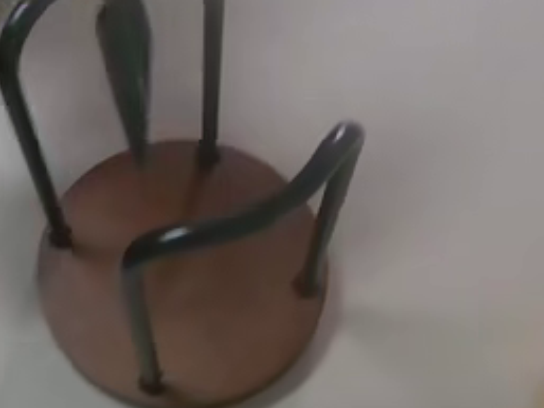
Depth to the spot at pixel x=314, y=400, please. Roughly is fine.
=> around 11 in
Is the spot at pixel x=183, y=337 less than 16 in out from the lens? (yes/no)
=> yes
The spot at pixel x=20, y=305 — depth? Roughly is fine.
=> around 12 in
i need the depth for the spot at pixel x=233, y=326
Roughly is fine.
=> around 12 in
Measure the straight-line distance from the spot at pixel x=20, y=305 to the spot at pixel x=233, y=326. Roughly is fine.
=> around 3 in
